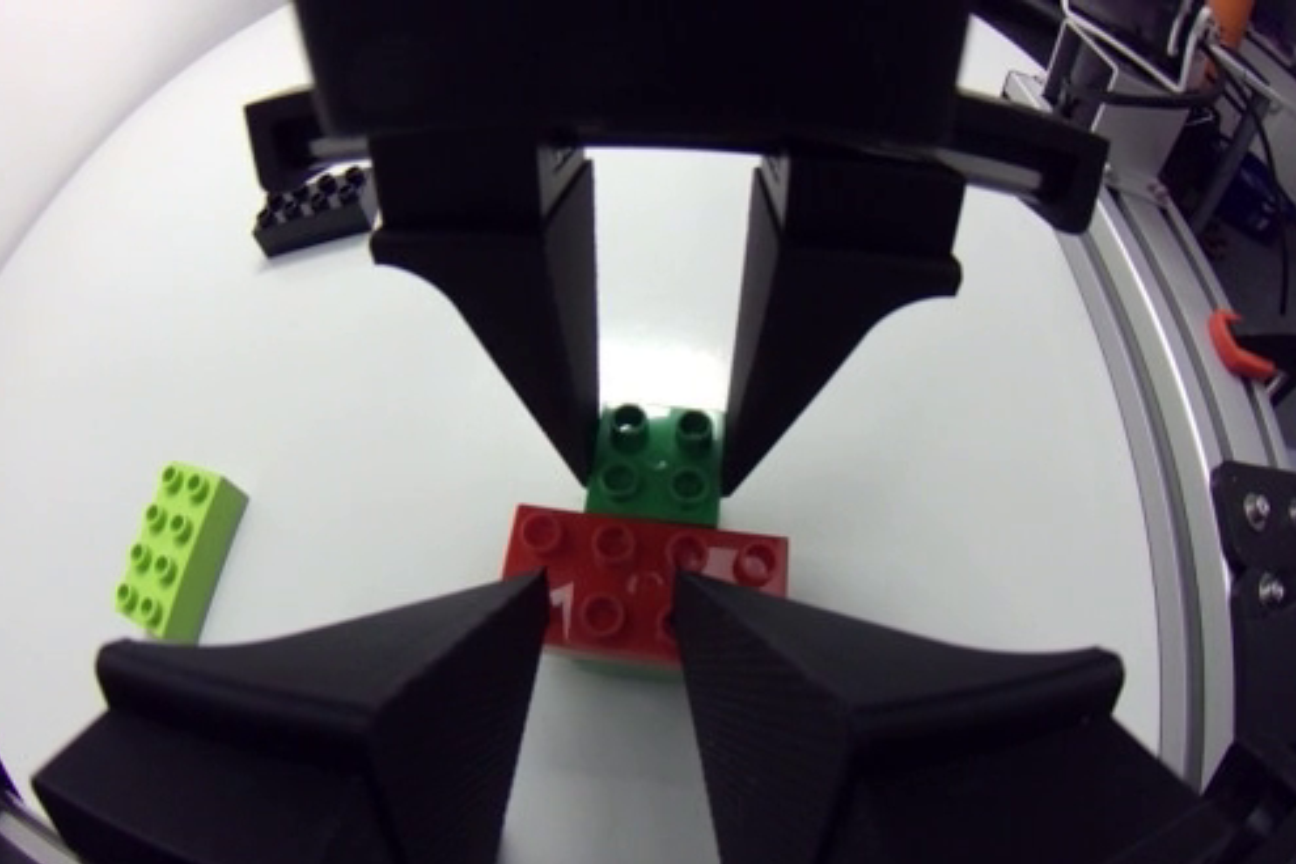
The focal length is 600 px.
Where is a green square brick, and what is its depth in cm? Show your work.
Pixel: (653, 480)
Edges: (595, 460), (718, 468)
Span in pixels = sqrt((718 - 595)^2 + (468 - 460)^2) = 123 px
Physical span: about 2.9 cm
Distance = focal length * physical span / span in pixels = 600 * 2.9 / 123 = 14.1 cm
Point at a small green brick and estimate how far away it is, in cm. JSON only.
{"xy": [176, 553], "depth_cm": 16.2}
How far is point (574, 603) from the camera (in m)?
0.121
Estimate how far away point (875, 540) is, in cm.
16.7
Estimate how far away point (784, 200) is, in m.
0.083
